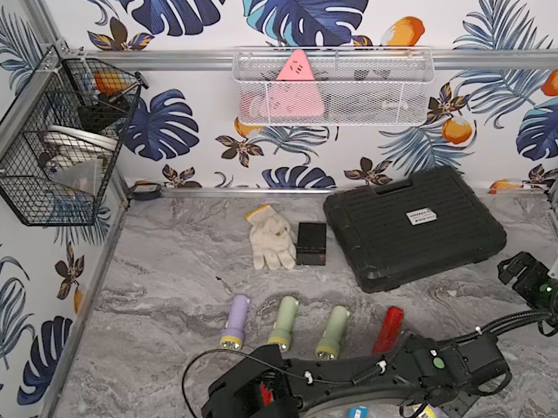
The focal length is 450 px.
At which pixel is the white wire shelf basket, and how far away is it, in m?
(297, 86), 0.939 m
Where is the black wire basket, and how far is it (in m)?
(50, 159), 0.862 m
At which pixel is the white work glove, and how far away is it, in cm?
(273, 245), 112.2 cm
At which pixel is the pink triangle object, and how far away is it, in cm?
(297, 86), 93.9 cm
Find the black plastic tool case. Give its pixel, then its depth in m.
(389, 233), 1.060 m
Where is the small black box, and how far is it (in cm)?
(311, 242), 108.3 cm
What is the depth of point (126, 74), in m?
0.953
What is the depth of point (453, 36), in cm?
93.9
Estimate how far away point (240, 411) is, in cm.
51.1
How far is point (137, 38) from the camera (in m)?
0.938
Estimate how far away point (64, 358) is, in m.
0.995
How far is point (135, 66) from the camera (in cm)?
95.4
